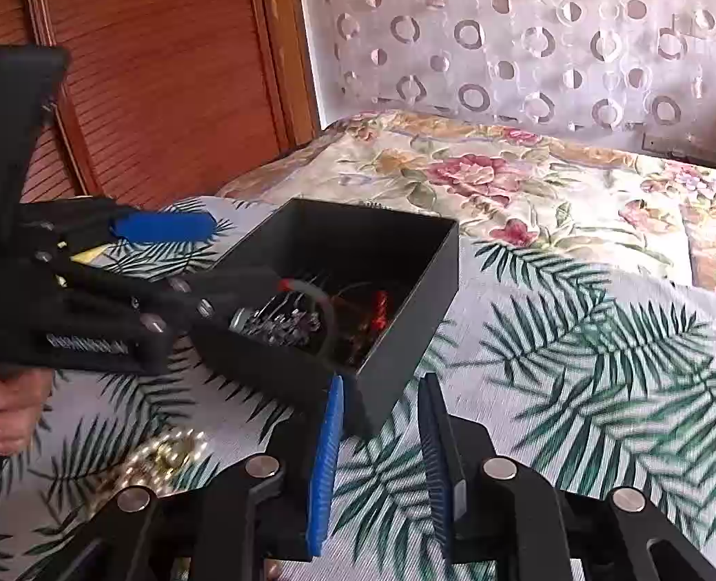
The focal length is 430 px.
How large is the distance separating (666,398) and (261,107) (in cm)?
134.5

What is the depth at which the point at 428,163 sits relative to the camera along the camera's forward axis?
1.152 m

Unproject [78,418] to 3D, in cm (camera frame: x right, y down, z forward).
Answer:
(-20.1, 9.2, 24.6)

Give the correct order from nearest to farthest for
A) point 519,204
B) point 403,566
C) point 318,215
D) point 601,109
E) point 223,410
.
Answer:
point 403,566 → point 223,410 → point 318,215 → point 519,204 → point 601,109

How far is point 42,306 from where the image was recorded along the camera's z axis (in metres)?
0.108

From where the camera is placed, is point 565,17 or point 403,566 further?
point 565,17

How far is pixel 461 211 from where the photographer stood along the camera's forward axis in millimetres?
909

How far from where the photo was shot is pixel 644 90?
1.420 m

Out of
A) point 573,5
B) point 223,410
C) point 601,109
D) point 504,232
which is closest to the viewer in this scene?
point 223,410

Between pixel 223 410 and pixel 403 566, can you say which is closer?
pixel 403 566

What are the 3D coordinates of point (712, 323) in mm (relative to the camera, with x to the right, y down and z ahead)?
(243, 24, 216)

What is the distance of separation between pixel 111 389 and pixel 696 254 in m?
0.993

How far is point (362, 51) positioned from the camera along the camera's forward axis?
6.534ft

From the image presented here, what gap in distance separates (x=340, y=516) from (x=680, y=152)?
2102 mm

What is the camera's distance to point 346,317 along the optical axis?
25.6 cm

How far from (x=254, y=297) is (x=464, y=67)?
203.2cm

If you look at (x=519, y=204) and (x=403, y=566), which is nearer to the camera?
(x=403, y=566)

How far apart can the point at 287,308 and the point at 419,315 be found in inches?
3.53

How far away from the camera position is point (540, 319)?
25.5cm

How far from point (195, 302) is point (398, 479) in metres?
0.125

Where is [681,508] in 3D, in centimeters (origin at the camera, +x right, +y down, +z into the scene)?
(15.3, 10.6, 13.8)

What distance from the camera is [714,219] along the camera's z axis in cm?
76.6

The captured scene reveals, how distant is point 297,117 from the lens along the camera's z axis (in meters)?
1.424
